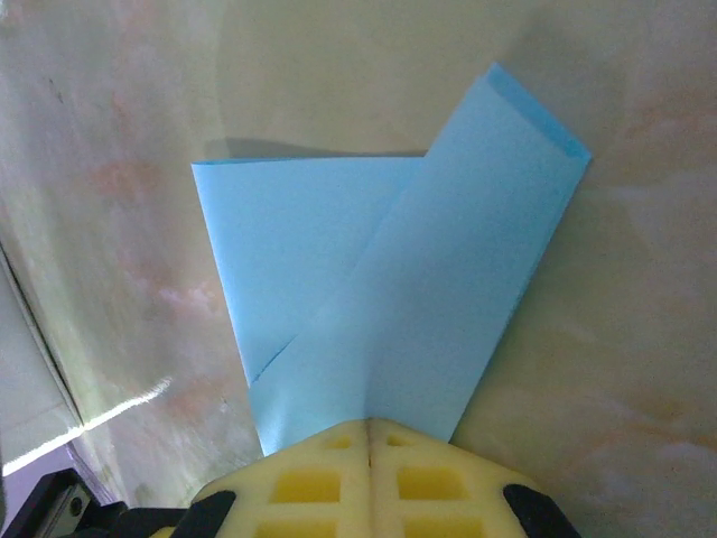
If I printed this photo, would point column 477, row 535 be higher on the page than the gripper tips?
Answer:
no
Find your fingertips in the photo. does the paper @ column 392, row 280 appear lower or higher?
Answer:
higher
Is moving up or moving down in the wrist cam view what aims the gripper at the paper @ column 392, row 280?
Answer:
up
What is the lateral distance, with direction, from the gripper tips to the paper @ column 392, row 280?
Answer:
0.3 cm right
